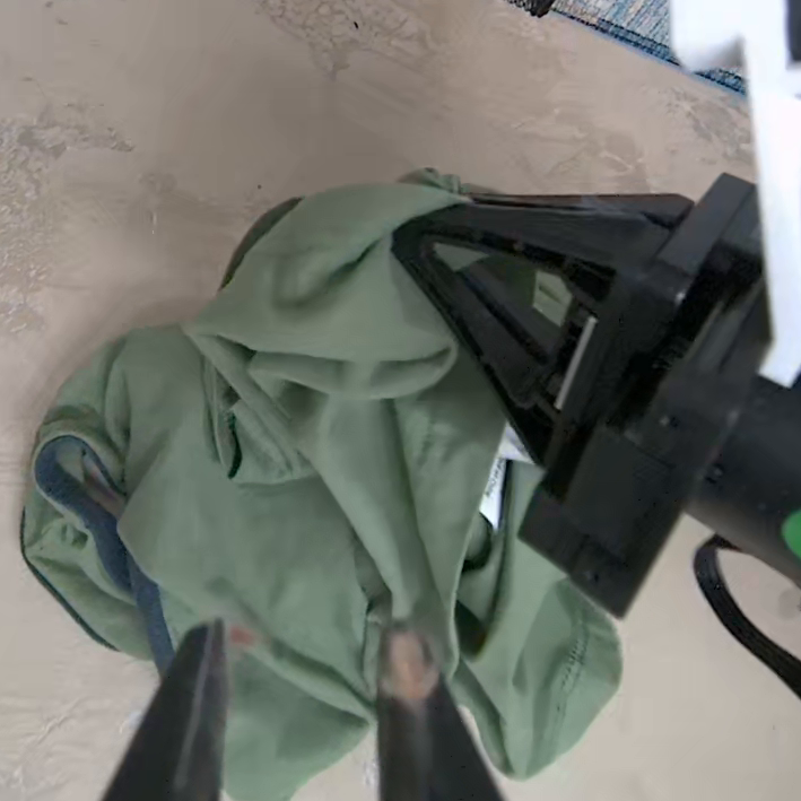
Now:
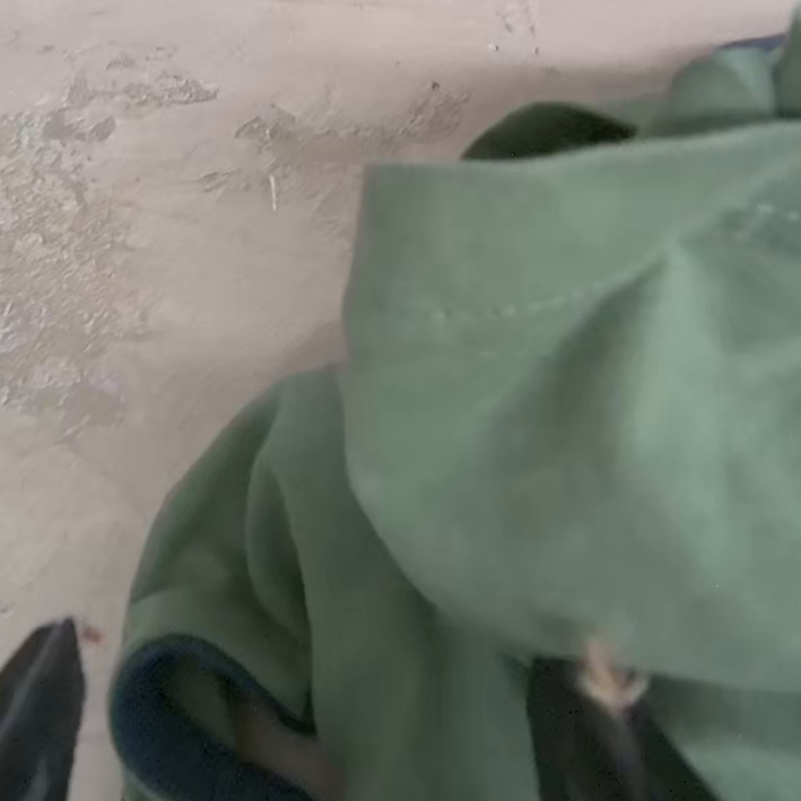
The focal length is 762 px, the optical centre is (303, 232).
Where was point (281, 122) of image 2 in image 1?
[168, 180]
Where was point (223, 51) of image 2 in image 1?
[141, 120]
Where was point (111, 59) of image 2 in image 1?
[69, 101]
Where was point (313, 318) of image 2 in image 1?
[161, 302]
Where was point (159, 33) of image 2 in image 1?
[103, 93]
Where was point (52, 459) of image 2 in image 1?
[1, 342]
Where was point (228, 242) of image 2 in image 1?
[122, 245]
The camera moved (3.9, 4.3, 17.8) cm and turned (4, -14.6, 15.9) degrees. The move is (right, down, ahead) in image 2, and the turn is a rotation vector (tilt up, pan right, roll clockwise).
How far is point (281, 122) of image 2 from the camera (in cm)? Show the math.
Match in image 1: (168, 180)
Lens distortion: small
Corrected for the turn = (168, 180) rotated by (-4, 14.6, -15.9) degrees = (360, 245)
Parallax in y = 245 - 122 = 123 px
Pixels from centre = 245 - 232 = 13 px
Depth = (focal length * move down - pixels from centre * move ahead) / parallax = (762 * 4.3 - 13 * 17.8) / 123 = (3276.6 - 231.4) / 123 = 3045.2 / 123 = 24.8 cm
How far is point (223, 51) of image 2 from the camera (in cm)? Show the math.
Match in image 1: (141, 120)
Lens distortion: small, but non-square pixels can throw off triangulation
Estimated depth ≈ 26.8 cm
